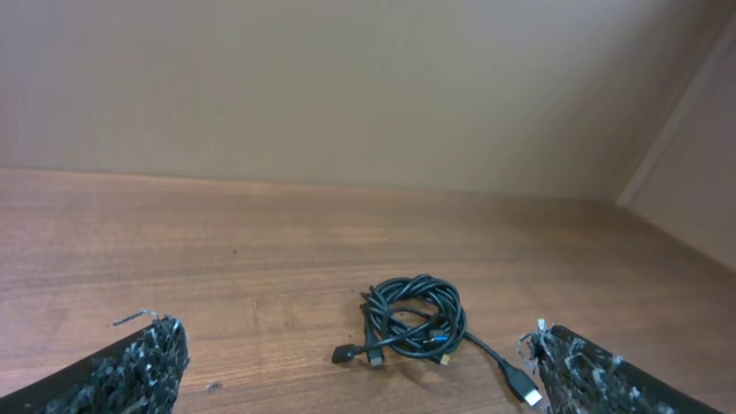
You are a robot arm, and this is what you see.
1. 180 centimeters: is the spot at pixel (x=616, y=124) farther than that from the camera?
No.
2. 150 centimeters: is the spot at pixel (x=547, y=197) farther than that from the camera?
No.
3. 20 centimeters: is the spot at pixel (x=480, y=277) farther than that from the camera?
Yes.
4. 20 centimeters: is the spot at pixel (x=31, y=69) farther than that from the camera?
Yes.
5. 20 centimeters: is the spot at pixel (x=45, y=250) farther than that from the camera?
Yes.
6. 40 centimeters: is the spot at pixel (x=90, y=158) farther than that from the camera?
Yes.
